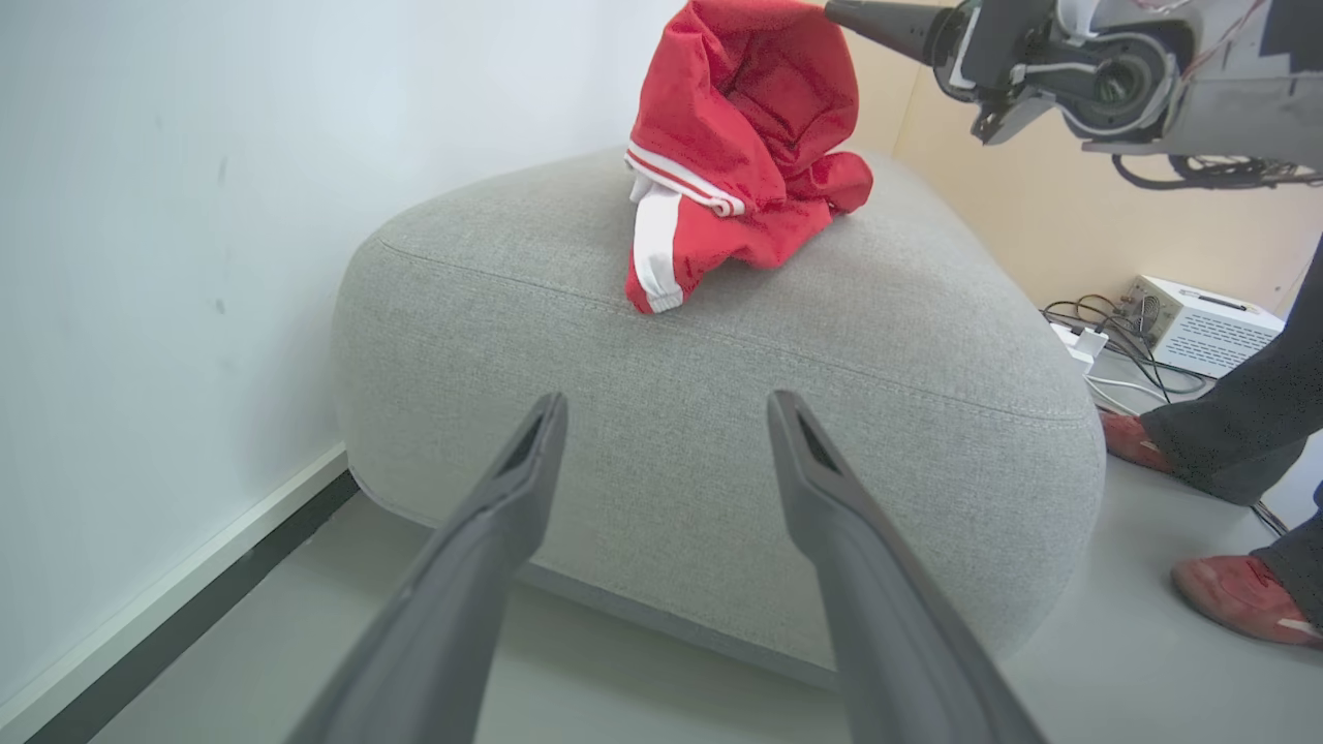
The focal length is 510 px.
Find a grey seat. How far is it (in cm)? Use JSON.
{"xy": [909, 341], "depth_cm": 31.3}
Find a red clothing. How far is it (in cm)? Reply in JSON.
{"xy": [744, 135], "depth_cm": 32.3}
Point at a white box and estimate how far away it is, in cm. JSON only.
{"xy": [1198, 324], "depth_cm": 116.7}
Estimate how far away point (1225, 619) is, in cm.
56.4
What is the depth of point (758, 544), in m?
0.320
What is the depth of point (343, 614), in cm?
42.3
